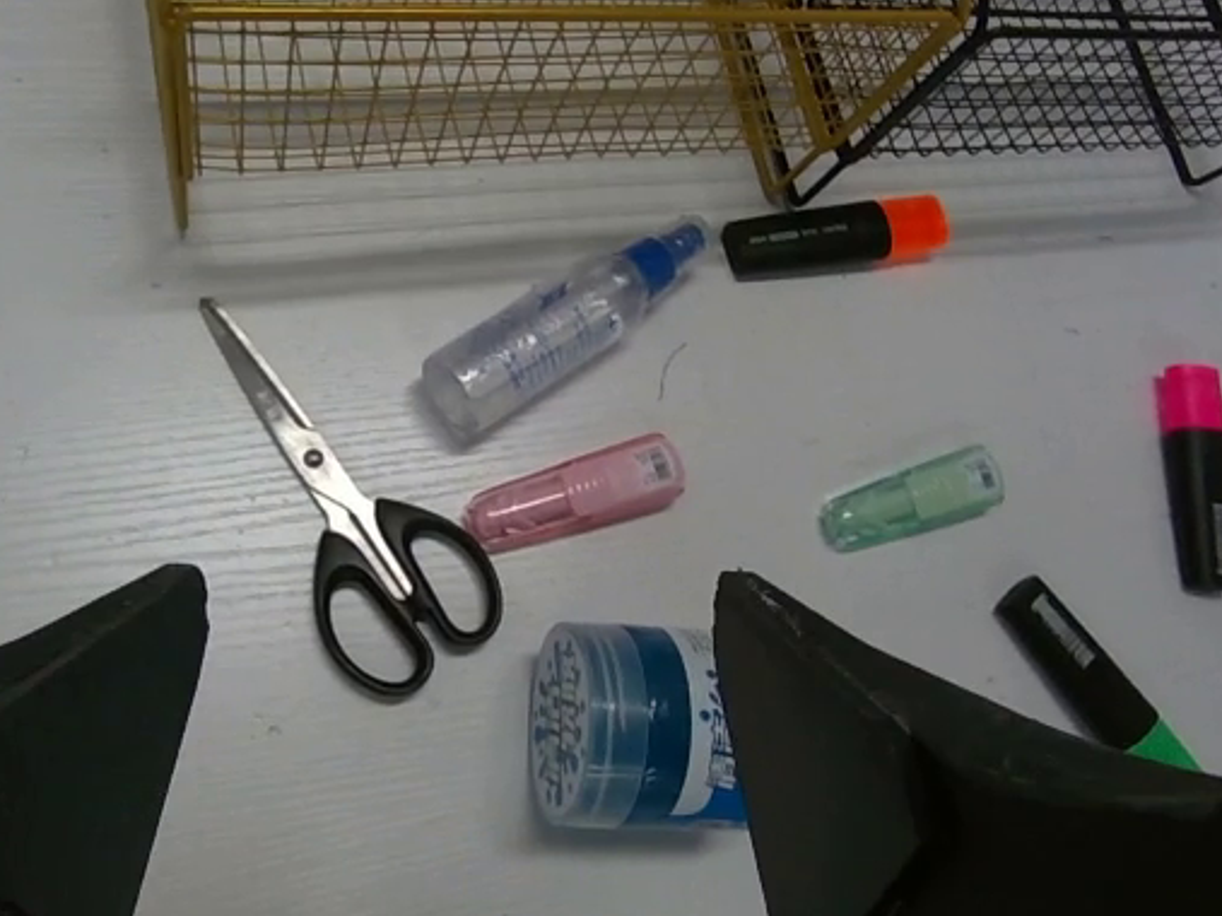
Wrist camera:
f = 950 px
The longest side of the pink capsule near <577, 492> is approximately 8 centimeters.
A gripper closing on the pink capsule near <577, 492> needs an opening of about 3 centimeters.
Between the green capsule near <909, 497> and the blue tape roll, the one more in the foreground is the blue tape roll.
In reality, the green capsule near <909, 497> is 3 centimeters wide.
